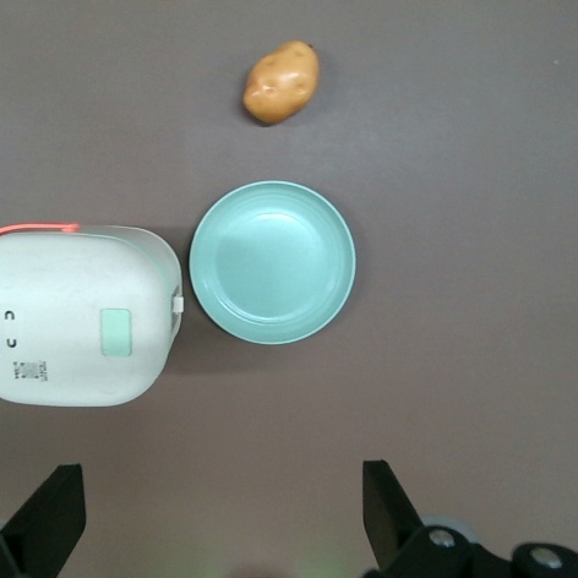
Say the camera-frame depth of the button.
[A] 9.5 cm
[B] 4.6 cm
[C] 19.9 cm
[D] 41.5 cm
[D] 41.5 cm

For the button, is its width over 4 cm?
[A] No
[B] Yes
[A] No

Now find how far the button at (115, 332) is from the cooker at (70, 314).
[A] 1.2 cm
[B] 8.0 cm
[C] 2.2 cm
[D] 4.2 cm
[D] 4.2 cm

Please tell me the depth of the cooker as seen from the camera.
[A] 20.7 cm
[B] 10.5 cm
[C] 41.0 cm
[C] 41.0 cm

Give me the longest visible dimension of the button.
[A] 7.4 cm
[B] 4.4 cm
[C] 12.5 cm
[B] 4.4 cm

